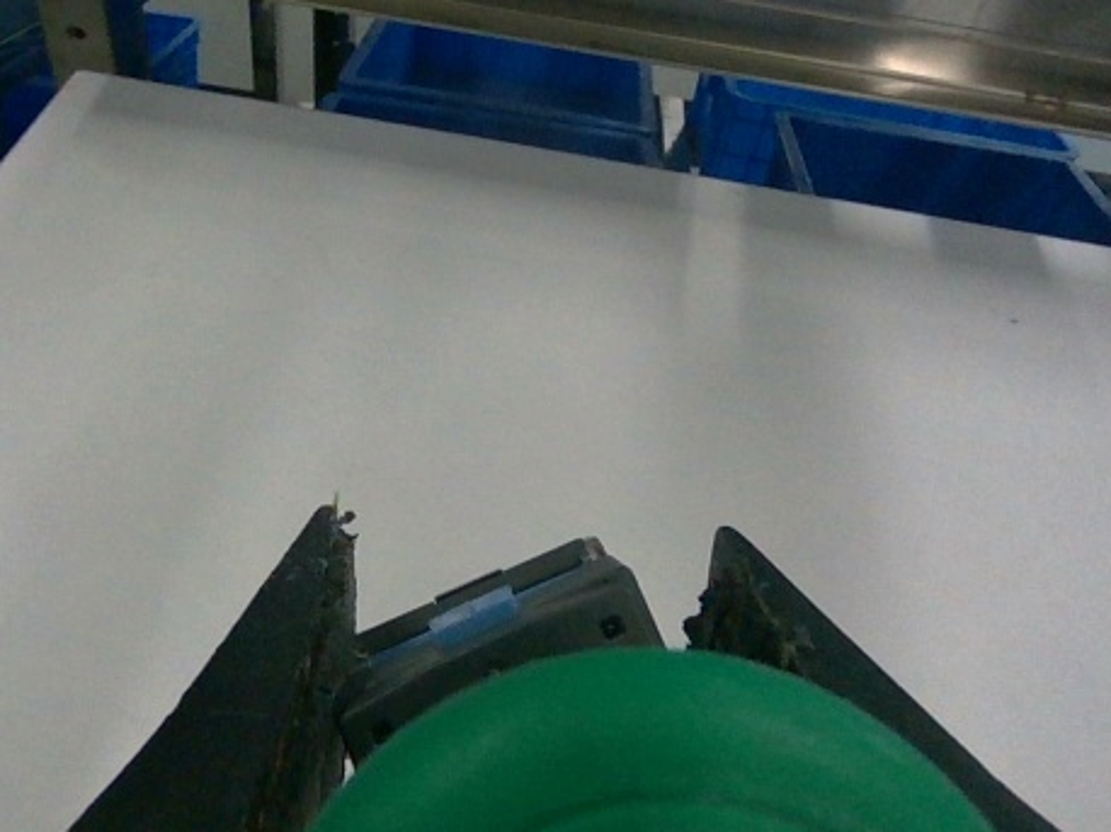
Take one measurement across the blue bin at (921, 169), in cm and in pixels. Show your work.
True size: about 36.1 cm
Endpoints: (778, 145), (1110, 203)
Size in the image = sqrt((1110 - 778)^2 + (203 - 145)^2) = 337 px
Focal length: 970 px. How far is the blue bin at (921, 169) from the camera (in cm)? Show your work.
Distance from the camera = focal length * true size / size in the image = 970 * 36.1 / 337 = 103.9 cm
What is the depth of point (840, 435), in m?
0.391
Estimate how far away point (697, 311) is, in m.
0.432
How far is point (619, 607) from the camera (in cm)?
9.0
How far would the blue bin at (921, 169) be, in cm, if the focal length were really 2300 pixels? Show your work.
Distance from the camera = focal length * true size / size in the image = 2300 * 36.1 / 337 = 246.4 cm
